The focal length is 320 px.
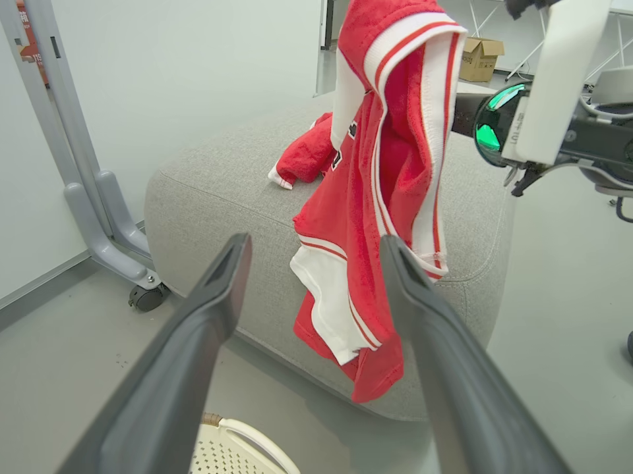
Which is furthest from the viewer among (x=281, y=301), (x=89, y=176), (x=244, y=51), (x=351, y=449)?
(x=244, y=51)

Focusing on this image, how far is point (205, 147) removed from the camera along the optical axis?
0.53 meters

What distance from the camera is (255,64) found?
986 mm

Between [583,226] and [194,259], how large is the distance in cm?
122.4

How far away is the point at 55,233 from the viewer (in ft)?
2.07

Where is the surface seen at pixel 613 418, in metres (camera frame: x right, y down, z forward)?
(0.532, 0.326, 0.571)

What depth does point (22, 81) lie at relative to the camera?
49.7cm

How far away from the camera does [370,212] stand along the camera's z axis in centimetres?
22.2

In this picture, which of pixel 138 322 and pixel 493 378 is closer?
pixel 493 378

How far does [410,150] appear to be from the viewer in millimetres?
199

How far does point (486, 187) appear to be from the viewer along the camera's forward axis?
0.49 metres

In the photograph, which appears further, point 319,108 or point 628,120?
point 319,108

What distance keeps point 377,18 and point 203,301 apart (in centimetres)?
17.5

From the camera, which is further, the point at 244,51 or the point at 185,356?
the point at 244,51

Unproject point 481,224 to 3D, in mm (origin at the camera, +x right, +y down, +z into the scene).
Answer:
(208, -16, 411)

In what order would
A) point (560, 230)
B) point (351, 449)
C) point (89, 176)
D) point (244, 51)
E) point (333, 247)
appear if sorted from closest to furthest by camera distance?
1. point (333, 247)
2. point (351, 449)
3. point (89, 176)
4. point (244, 51)
5. point (560, 230)

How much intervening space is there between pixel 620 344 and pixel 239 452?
0.82 m

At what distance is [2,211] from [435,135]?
2.347ft

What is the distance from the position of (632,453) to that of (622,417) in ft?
0.21

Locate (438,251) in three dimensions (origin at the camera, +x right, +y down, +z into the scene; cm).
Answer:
(8.2, 0.9, 22.1)

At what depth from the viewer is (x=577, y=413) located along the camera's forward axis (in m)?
0.58

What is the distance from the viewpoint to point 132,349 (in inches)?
23.70

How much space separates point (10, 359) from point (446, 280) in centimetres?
75.5
